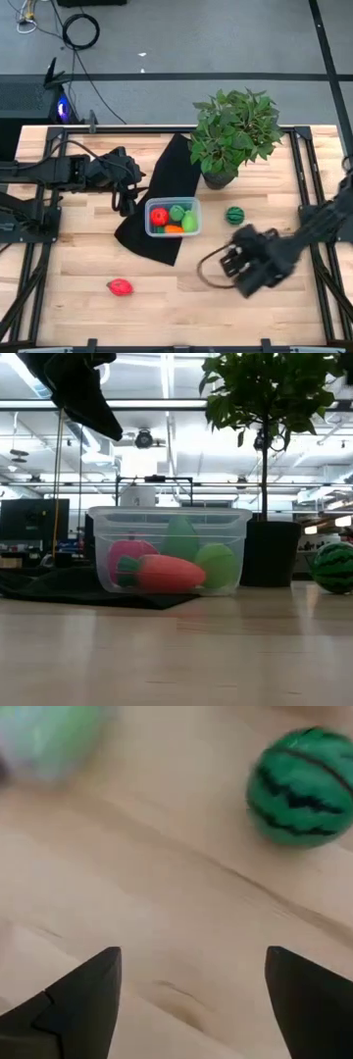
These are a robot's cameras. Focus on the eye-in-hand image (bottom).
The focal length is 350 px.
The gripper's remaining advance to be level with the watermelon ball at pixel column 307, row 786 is 6.6 cm.
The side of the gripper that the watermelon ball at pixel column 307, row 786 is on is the right.
